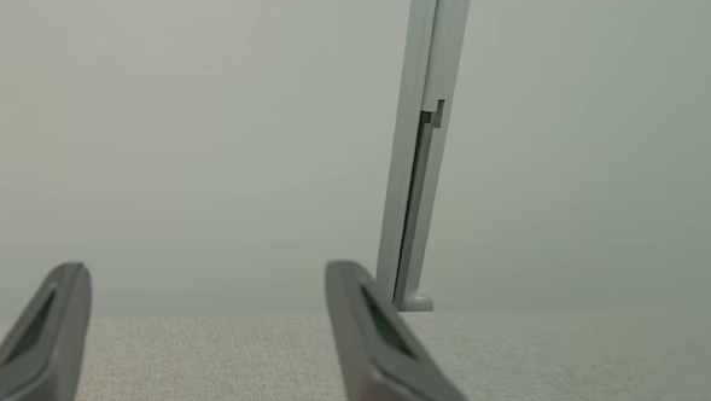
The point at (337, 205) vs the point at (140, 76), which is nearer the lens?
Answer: point at (140, 76)
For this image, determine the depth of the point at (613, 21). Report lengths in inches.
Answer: 30.2
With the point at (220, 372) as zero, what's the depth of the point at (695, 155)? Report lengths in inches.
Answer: 18.5
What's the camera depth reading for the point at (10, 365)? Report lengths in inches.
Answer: 2.9
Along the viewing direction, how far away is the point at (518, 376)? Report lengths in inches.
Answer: 16.8
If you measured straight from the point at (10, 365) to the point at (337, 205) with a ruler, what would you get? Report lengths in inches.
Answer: 26.8
